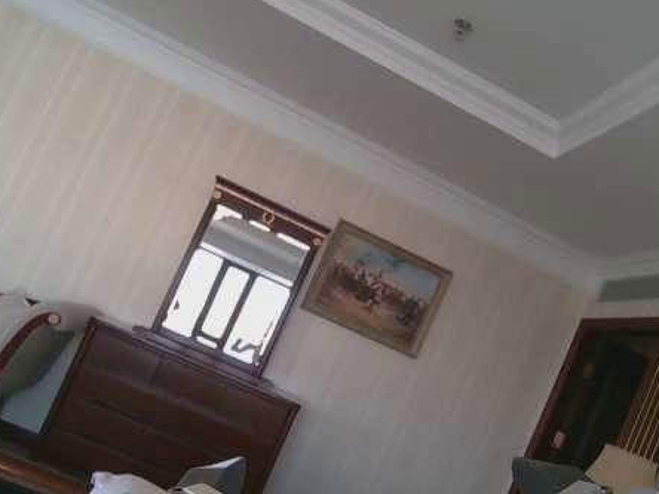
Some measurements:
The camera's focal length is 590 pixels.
Ranking the dark wooden dresser at pixel <143, 408> and the framed painting by depth, the farther comes out as the framed painting.
